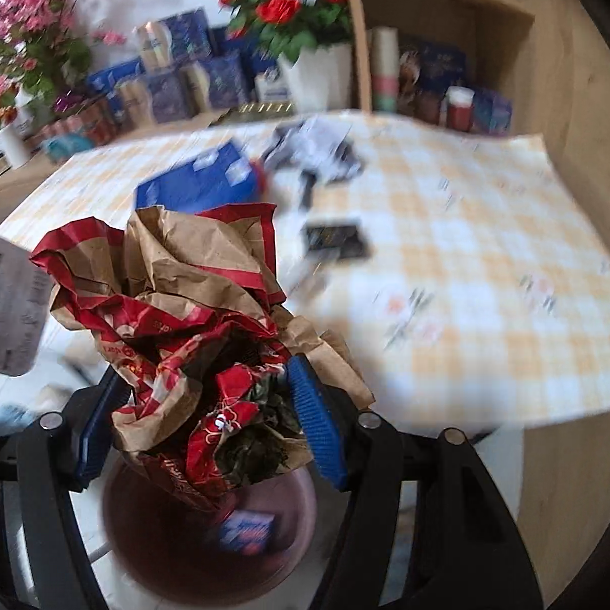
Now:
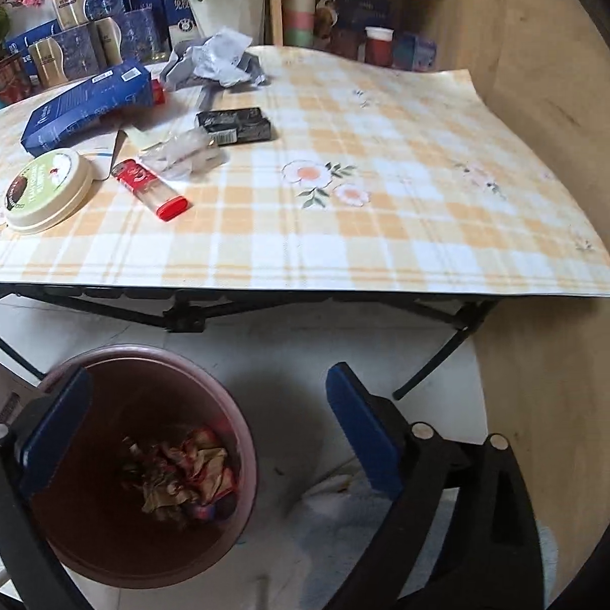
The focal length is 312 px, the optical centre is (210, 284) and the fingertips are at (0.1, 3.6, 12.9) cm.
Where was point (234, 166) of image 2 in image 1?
[335, 293]
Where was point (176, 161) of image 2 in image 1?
[289, 291]
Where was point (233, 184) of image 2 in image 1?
[334, 315]
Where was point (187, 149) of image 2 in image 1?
[298, 279]
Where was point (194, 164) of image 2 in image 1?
[303, 292]
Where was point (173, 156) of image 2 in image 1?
[286, 286]
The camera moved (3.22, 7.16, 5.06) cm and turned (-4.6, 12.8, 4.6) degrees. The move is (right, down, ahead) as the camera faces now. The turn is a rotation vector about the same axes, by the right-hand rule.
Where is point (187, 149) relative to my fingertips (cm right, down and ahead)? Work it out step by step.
Match in image 1: (298, 279)
Lens distortion: too large to triangulate
Depth ≈ 22.2 cm
Right of the camera ≈ -1.7 cm
Down from the camera ≈ -10.3 cm
Offset = (right, down, depth) - fingertips = (-1.7, -10.3, 22.2) - (0.1, 3.6, 12.9) = (-1.8, -13.9, 9.3) cm
Is that point where the fingertips would close? no
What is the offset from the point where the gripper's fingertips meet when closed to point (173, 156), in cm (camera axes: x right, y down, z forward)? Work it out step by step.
Match in image 1: (286, 286)
Lens distortion: too large to triangulate
Depth ≈ 22.0 cm
Right of the camera ≈ -2.8 cm
Down from the camera ≈ -9.6 cm
Offset = (right, down, depth) - fingertips = (-2.8, -9.6, 22.0) - (0.1, 3.6, 12.9) = (-2.9, -13.2, 9.1) cm
Is that point where the fingertips would close? no
